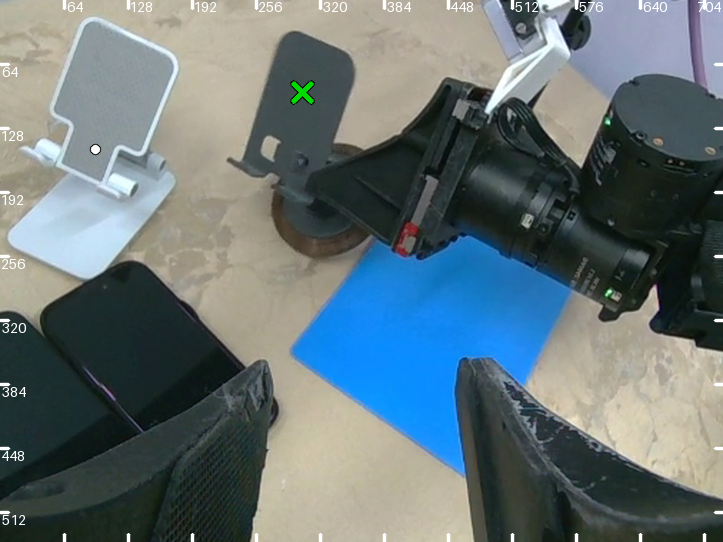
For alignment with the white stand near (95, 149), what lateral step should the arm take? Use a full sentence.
The left/right gap between the gripper fingers and the white stand near (95, 149) measures 0.189 m left.
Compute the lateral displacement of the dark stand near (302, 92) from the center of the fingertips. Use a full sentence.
The arm's lateral step to align the jaws with the dark stand near (302, 92) is 0.060 m left.
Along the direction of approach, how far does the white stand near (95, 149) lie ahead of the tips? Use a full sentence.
The forward distance from the fingertips along the gripper's pointing direction to the white stand near (95, 149) is 0.233 m.
